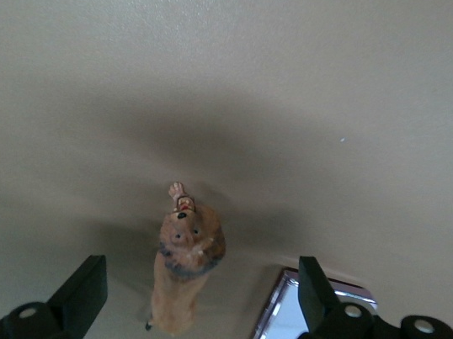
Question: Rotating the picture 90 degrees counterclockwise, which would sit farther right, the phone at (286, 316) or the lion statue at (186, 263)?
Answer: The phone

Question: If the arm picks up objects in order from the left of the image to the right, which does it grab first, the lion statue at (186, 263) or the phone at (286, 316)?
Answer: The lion statue

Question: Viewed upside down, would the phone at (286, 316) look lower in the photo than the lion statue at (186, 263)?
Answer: No

